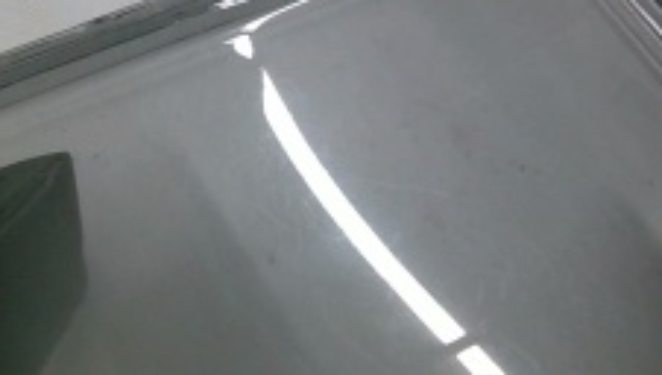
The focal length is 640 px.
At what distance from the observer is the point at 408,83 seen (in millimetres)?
118

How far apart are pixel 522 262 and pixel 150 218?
0.06 metres

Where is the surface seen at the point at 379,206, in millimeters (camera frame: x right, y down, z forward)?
(8, 3, 109)

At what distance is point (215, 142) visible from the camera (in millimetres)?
114

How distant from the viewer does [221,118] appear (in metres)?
0.12

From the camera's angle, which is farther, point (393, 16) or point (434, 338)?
point (393, 16)

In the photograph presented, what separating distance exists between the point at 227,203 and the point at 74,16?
0.05 meters

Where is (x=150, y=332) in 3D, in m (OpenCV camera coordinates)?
(-0.028, 0.022, 0.101)

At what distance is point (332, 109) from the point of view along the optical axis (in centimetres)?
11.6

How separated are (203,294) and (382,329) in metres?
0.03

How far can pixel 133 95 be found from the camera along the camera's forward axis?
118 millimetres

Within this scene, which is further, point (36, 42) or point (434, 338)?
point (36, 42)

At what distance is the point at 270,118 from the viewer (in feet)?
0.38

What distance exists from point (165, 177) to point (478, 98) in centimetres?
5.8

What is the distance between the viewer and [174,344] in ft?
0.33

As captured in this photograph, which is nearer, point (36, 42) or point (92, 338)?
point (92, 338)

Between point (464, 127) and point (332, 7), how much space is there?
36mm

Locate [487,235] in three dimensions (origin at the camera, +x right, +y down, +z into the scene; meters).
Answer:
(0.026, 0.008, 0.106)

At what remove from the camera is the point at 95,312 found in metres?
0.10

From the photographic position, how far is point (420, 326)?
0.10 m

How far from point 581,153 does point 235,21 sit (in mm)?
70
